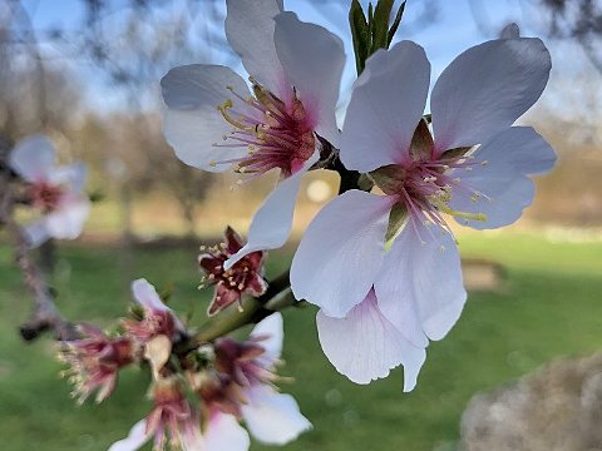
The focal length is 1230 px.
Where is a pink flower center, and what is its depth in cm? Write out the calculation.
Location: (430, 187)
Edge pixels: (375, 182), (485, 196)
Apparent span = sqrt((485 - 375)^2 + (196 - 182)^2) = 111 px
Actual span ≈ 1.5 cm
Depth = focal length * actual span / apparent span = 1230 * 1.5 / 111 = 16.6 cm
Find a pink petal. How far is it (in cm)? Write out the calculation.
Location: (312, 69)
Edge pixels: (292, 13), (337, 145)
Apparent span = sqrt((337 - 292)^2 + (145 - 13)^2) = 139 px
Actual span ≈ 1.7 cm
Depth = focal length * actual span / apparent span = 1230 * 1.7 / 139 = 15.0 cm
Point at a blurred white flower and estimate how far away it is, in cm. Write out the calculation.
Location: (50, 191)
Edge pixels: (30, 137), (69, 238)
Apparent span = sqrt((69 - 30)^2 + (238 - 137)^2) = 108 px
Actual span ≈ 3.2 cm
Depth = focal length * actual span / apparent span = 1230 * 3.2 / 108 = 36.4 cm
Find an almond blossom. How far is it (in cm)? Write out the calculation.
Location: (419, 187)
Edge pixels: (339, 370), (499, 39)
Apparent span = sqrt((499 - 339)^2 + (370 - 39)^2) = 368 px
Actual span ≈ 4.8 cm
Depth = focal length * actual span / apparent span = 1230 * 4.8 / 368 = 16.0 cm
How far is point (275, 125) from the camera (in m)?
0.168
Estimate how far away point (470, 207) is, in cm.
17.1
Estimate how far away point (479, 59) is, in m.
0.152
